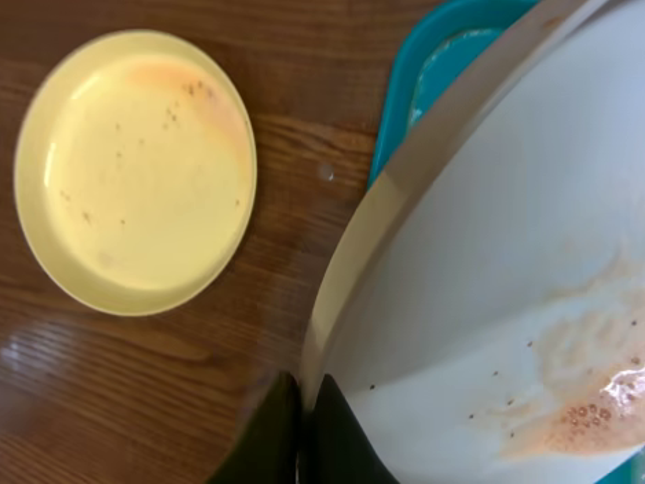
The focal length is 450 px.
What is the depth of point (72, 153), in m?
0.324
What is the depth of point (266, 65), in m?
0.286
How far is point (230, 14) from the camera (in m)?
0.292
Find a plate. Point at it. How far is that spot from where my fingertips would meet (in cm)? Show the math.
Where the fingertips would meet: pixel (299, 395), depth ≈ 9.5 cm
Plate: pixel (134, 165), depth ≈ 31.0 cm
Forward = object depth − fingertip depth = 31.0 − 9.5 = 21.5 cm
Right of the fingertips ≈ -11.7 cm
Down from the fingertips ≈ -8.4 cm
Straight-line distance = √(forward² + right² + down²) = √(21.5² + (-11.7)² + (-8.4)²) = 25.9 cm
